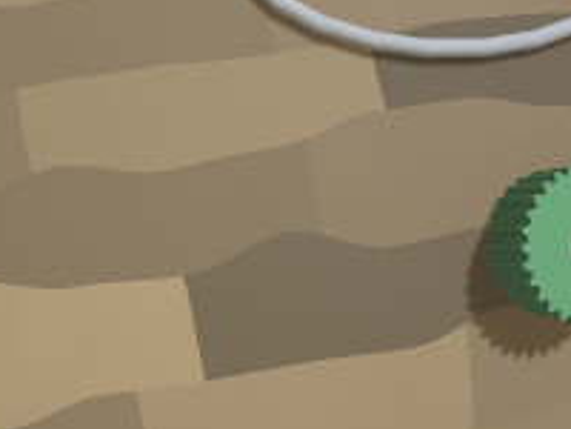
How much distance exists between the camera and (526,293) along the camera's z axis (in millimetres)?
150

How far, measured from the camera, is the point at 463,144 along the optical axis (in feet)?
0.54

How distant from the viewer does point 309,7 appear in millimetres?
161

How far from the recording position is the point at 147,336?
0.506 ft

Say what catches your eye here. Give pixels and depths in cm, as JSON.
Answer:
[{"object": "gear", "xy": [549, 244], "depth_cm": 14.5}]
